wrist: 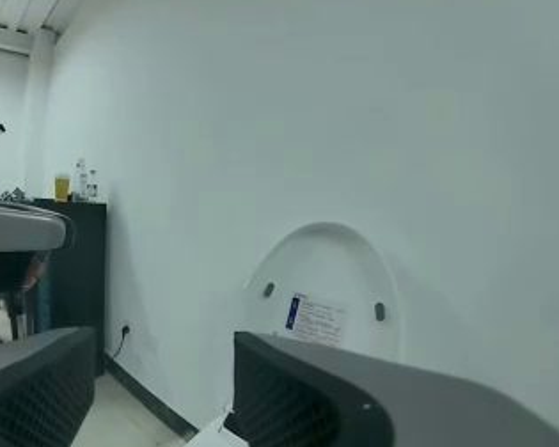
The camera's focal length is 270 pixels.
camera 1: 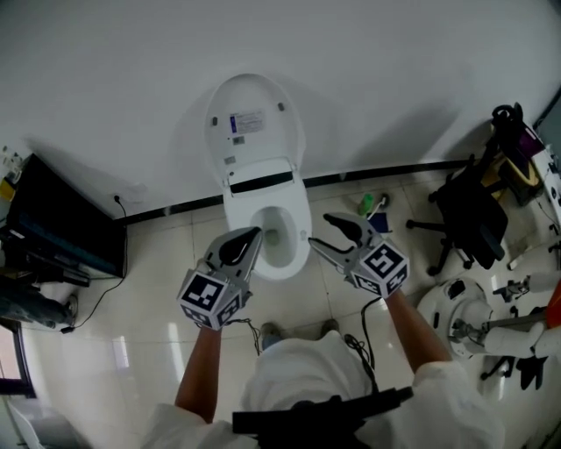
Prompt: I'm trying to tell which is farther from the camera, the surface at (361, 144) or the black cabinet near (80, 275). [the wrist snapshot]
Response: The black cabinet near (80, 275)

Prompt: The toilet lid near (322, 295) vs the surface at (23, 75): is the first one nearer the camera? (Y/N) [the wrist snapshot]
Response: Y

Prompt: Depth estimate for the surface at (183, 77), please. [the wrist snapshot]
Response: 94.3 centimetres

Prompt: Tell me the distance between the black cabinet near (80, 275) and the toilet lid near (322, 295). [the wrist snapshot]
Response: 118.0 centimetres

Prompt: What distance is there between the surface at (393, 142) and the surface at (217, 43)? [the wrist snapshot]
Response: 69.6 centimetres

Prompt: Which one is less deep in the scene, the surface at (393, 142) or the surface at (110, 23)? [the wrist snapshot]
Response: The surface at (393, 142)

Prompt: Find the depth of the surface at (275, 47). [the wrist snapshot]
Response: 76.2 centimetres

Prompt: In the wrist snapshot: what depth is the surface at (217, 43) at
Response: 86.0 centimetres

